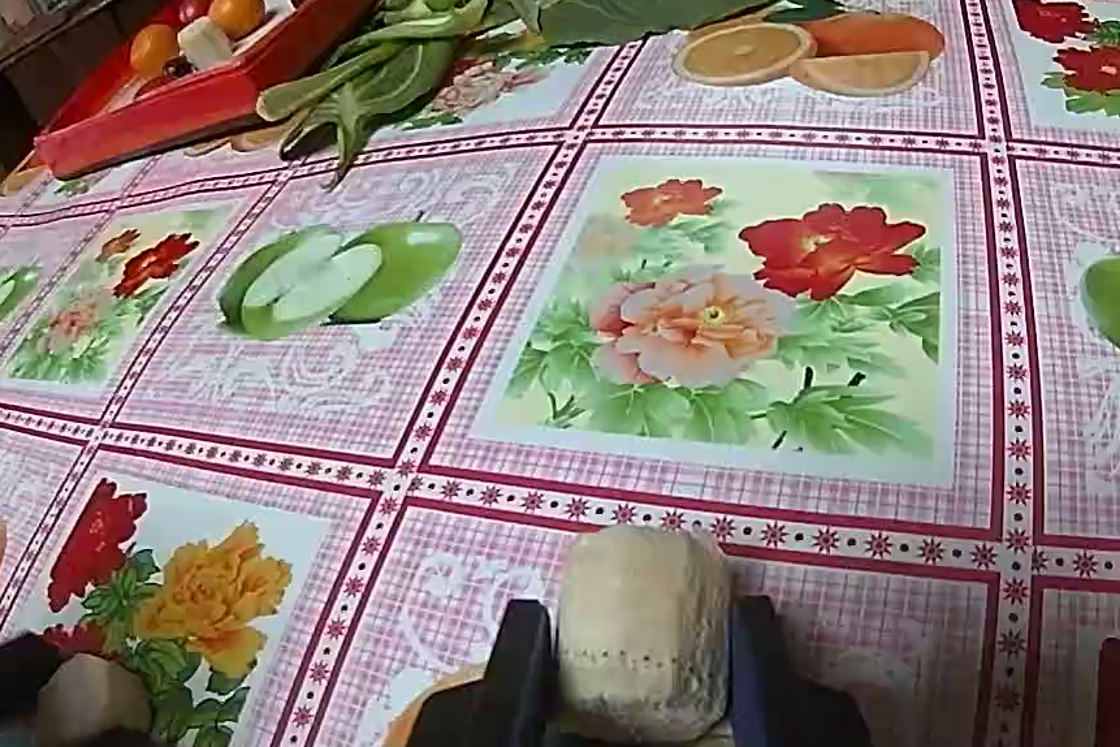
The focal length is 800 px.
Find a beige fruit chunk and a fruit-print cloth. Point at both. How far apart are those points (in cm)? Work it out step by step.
Beige fruit chunk: pixel (644, 597), depth ≈ 10.8 cm
Fruit-print cloth: pixel (788, 322), depth ≈ 16.5 cm
Offset in the image plane ≈ 5.5 cm
Depth offset = 16.5 − 10.8 = 5.7 cm
Distance = √(offset in the image plane² + depth offset²) = √(5.5² + 5.7²) = 7.9 cm
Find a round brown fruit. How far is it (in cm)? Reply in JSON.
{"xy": [154, 51], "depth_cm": 37.9}
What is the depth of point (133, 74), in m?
0.390
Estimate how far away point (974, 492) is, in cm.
13.1
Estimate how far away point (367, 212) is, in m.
0.230
